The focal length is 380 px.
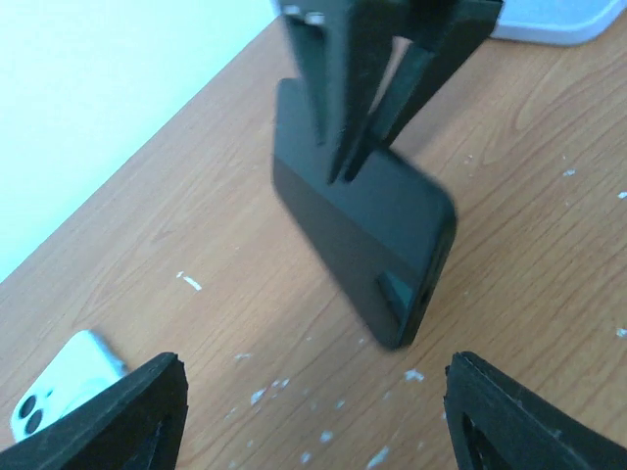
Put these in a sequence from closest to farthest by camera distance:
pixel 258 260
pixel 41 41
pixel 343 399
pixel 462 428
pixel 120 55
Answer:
pixel 462 428 < pixel 343 399 < pixel 258 260 < pixel 41 41 < pixel 120 55

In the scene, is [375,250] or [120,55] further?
[120,55]

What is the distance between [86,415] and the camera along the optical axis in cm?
6.2

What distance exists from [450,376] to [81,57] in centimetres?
47.5

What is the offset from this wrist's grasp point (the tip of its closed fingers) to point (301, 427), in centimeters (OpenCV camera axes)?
(-0.5, 5.1, 7.5)

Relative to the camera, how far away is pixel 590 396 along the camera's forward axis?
0.126 m

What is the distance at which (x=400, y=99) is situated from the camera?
13.5 cm

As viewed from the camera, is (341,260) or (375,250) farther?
(341,260)

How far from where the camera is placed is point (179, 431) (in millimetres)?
92

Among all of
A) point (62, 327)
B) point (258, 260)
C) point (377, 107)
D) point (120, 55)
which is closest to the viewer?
point (377, 107)

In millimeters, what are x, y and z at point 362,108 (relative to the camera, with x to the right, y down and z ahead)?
(18, -43, 129)

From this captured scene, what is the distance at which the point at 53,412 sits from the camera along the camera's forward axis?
0.804 ft

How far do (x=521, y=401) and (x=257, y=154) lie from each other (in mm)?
284

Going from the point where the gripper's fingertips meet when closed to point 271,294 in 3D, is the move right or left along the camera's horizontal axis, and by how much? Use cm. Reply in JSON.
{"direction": "left", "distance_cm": 2.4}

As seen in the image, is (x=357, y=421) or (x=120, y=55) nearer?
(x=357, y=421)

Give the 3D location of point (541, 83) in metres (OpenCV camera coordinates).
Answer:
(0.128, -0.084, 0.210)

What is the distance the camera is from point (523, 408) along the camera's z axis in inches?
2.50

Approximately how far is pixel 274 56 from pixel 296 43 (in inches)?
11.96

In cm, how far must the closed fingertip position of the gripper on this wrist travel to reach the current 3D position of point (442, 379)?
8.0

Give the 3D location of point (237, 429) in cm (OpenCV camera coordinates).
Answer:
(-3.5, 9.4, 18.6)

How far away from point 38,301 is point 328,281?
1.074 ft

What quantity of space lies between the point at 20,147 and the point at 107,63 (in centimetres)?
13.2

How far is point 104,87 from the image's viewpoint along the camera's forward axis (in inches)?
16.86

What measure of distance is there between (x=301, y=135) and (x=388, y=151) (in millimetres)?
69

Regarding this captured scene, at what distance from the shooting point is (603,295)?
14.0 centimetres

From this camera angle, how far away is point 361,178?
155mm

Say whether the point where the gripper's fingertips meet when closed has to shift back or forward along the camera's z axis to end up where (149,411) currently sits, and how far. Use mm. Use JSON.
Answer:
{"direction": "back", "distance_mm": 20}
